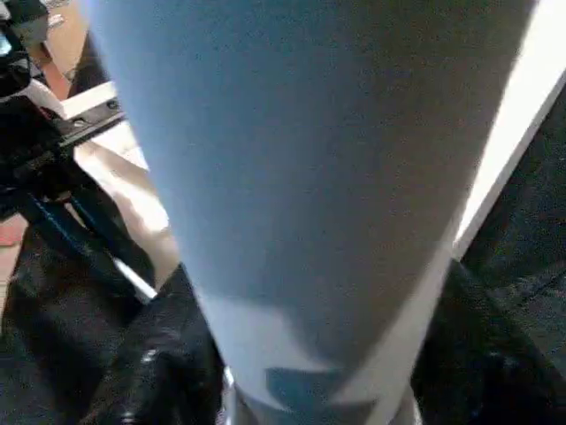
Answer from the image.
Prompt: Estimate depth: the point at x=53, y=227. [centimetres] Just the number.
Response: 19.6

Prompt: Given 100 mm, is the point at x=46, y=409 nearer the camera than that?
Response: No

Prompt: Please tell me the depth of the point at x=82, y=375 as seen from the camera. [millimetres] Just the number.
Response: 166

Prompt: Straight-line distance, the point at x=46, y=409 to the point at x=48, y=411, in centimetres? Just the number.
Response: 0.1

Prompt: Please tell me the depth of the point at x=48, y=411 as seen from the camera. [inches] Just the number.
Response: 5.9

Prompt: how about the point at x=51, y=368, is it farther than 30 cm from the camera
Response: No

